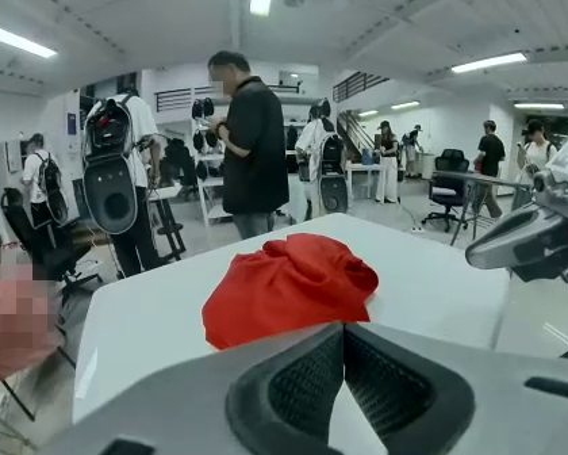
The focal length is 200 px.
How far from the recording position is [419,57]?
2.484 metres

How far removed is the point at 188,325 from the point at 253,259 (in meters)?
0.159

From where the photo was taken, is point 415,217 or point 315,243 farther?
point 415,217

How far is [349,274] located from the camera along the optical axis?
11.73 inches

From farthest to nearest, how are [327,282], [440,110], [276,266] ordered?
[440,110] → [276,266] → [327,282]

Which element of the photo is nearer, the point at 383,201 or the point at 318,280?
the point at 318,280

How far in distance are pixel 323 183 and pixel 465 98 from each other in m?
4.908

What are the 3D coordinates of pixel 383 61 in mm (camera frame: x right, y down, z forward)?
(1733, -3275, 2966)

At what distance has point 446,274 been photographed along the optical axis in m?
0.334

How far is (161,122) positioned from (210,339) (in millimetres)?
9644

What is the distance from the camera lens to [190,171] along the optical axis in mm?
3637

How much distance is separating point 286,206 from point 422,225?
6.434 feet

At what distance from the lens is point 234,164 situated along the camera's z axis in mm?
1070

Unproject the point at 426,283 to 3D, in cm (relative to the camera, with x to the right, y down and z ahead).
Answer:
(26.9, 11.4, 32.3)

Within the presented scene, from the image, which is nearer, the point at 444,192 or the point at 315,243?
the point at 315,243

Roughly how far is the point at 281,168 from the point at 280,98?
2.237 metres

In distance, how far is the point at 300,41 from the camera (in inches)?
104.86

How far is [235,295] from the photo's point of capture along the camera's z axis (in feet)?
0.895

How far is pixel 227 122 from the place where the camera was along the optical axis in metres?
0.960

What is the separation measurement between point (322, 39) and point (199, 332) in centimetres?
396.7

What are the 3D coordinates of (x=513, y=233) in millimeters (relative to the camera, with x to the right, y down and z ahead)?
(209, 7, 115)

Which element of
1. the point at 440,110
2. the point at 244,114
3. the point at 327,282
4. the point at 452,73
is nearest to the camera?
the point at 327,282

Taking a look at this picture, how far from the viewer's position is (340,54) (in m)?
2.939
